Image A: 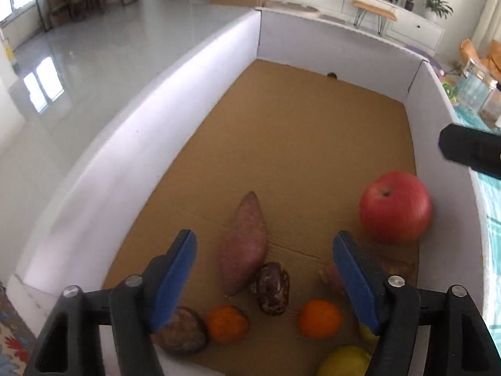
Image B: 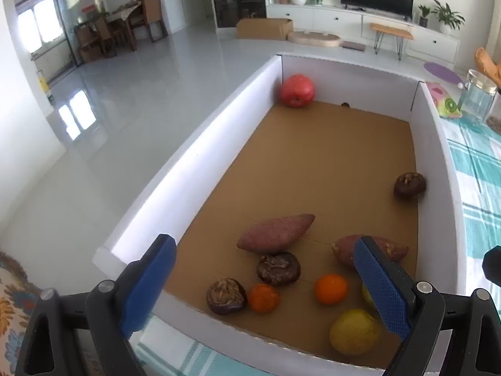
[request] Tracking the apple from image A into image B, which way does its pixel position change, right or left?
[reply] left
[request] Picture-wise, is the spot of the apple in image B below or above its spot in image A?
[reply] above
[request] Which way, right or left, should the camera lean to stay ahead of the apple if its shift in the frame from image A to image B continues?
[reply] left
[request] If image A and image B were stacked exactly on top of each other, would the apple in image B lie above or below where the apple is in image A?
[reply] above
